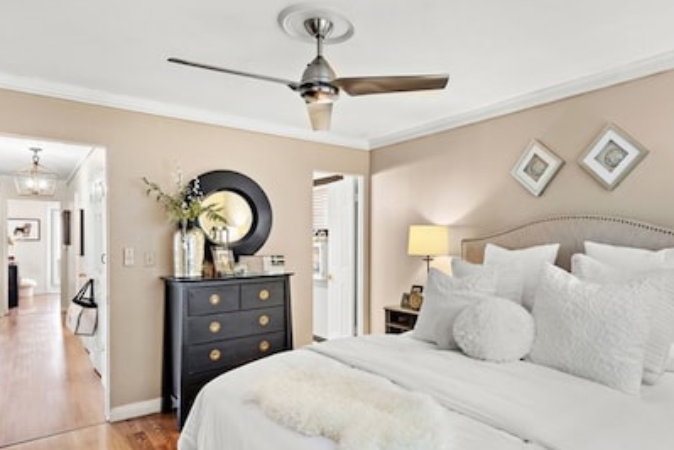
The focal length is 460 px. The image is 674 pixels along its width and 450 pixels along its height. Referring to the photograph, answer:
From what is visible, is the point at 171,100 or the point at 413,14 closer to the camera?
the point at 413,14

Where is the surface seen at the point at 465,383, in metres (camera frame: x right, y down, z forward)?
(0.54, 0.66, 1.82)

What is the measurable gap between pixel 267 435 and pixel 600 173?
101 inches

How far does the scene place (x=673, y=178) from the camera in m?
2.47

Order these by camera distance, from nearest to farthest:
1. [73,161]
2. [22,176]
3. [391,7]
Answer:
[391,7] → [73,161] → [22,176]

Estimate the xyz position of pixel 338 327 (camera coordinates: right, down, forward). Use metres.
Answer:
(0.05, 1.23, 5.47)

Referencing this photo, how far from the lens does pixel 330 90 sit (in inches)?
85.3

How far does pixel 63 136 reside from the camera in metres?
3.54

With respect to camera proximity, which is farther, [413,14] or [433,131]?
[433,131]

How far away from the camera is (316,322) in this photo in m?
5.92

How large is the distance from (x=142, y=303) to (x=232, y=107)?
5.61 ft

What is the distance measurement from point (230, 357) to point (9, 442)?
1.46m

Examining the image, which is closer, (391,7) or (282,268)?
(391,7)

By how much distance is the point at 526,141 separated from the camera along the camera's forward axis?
336 centimetres

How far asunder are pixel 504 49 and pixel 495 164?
47.1 inches

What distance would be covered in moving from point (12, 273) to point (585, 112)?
33.4 feet

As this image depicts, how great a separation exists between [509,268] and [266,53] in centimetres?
191

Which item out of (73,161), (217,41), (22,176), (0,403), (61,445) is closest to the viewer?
(217,41)

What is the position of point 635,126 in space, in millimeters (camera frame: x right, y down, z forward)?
(1879, -620, 2663)

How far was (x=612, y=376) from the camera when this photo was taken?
1.74m

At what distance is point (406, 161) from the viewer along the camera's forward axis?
4.53 metres

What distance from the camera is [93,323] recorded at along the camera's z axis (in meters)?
5.40

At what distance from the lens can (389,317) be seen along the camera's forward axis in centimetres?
403
